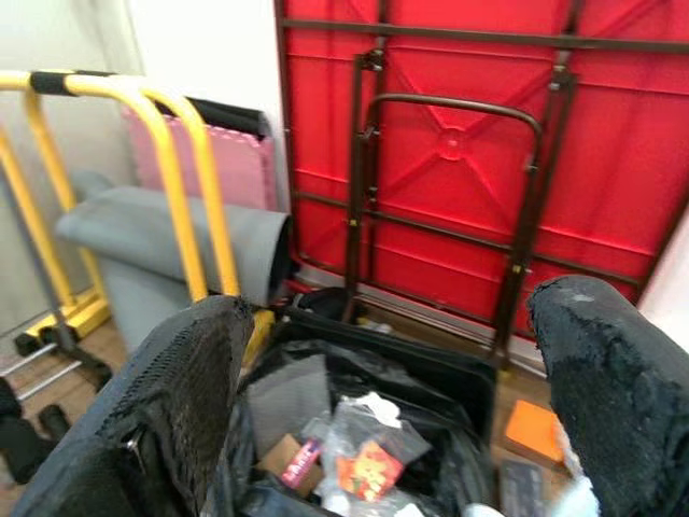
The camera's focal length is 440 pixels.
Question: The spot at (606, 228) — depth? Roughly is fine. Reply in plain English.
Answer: The spot at (606, 228) sits about 85 centimeters away.

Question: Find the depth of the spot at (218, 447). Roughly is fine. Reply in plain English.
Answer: Approximately 8 centimeters.

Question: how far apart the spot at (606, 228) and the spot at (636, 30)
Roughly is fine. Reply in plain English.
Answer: 35 centimeters or so.

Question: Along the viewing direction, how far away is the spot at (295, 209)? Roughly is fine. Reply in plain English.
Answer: Depth: 123 centimeters.

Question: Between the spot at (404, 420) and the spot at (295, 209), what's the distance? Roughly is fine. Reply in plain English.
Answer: My estimate is 66 centimeters.

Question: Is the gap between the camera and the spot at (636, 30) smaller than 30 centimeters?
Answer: no

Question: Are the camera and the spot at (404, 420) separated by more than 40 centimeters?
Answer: yes

